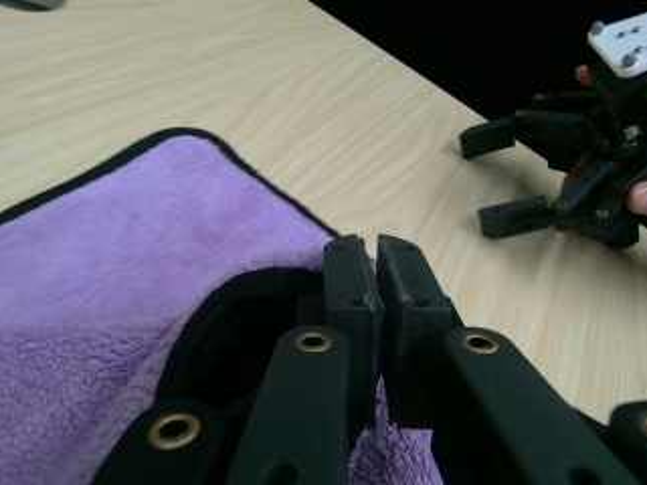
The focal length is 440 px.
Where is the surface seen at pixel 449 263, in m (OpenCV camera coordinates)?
(0.075, 0.013, 0.261)

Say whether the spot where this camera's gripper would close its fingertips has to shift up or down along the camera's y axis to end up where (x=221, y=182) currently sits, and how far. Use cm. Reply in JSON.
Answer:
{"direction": "up", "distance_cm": 3.9}

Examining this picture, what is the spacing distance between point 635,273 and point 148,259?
345mm

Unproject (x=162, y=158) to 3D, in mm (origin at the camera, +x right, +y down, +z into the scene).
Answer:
(-82, -43, 225)

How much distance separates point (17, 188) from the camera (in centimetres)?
19.0

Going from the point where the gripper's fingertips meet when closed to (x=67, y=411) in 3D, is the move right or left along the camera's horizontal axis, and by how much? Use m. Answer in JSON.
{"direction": "left", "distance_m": 0.089}

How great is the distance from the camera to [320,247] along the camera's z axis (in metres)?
0.202

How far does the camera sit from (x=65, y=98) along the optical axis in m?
0.236

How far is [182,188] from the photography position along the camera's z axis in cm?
21.8

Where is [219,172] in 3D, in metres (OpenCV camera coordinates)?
(-0.055, -0.037, 0.234)

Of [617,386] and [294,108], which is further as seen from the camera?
[294,108]

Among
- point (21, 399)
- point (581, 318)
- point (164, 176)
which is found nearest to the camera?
point (21, 399)

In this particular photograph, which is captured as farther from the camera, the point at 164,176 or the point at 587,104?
the point at 587,104

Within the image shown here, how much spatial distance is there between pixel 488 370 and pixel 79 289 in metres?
0.159

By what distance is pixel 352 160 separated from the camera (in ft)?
0.962

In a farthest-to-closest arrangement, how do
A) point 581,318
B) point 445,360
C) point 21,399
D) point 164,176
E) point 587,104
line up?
point 587,104 → point 581,318 → point 164,176 → point 21,399 → point 445,360

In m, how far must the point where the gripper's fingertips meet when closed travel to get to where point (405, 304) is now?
0.035

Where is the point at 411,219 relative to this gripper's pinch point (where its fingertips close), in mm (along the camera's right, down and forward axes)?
(44, -22, 162)

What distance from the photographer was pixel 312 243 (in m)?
0.226

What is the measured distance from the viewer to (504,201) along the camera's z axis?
0.331m

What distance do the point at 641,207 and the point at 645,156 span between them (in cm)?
3.1

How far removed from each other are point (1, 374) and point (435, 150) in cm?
30.1

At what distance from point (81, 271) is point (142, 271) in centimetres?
2.2

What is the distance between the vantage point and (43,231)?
0.583 feet

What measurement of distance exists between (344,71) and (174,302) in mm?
269

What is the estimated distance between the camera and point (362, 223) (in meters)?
0.256
